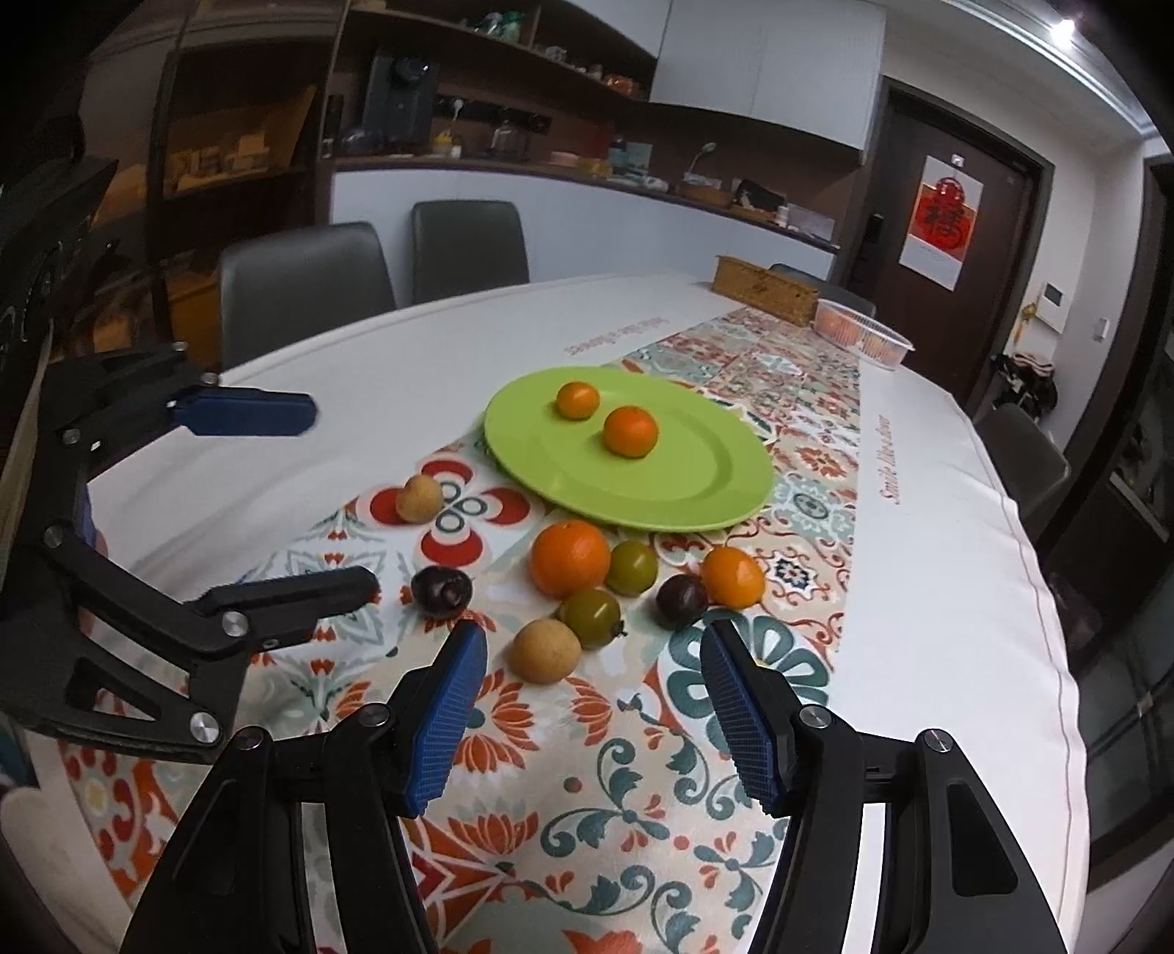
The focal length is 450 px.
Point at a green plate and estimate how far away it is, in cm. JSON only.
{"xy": [706, 475], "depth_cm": 32.6}
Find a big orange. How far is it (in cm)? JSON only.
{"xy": [569, 555], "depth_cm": 20.6}
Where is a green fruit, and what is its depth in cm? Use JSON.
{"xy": [633, 568], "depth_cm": 22.3}
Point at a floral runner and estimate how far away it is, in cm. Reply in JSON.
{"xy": [593, 820], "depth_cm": 14.2}
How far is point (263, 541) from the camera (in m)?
0.21
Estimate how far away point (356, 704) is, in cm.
15.6
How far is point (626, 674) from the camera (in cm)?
19.7
